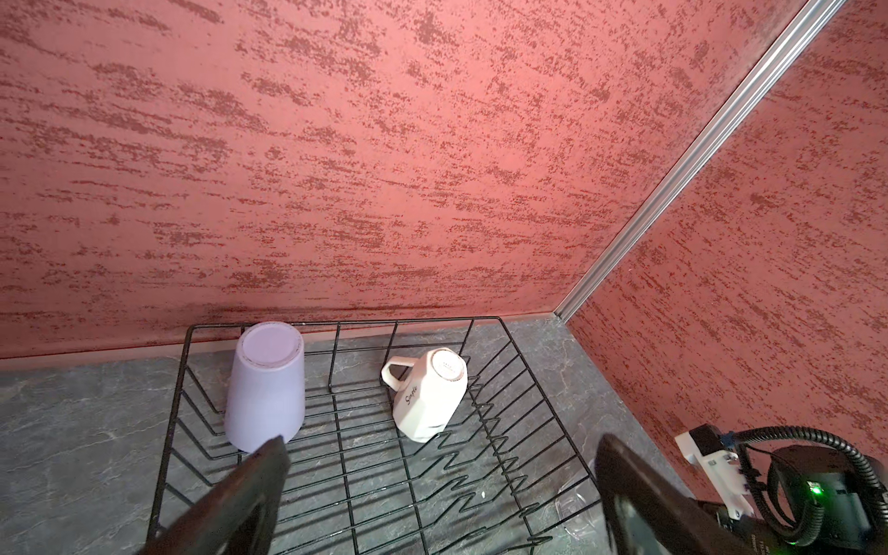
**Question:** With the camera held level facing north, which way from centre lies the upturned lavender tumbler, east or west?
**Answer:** west

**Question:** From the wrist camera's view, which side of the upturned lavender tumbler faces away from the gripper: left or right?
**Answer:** left

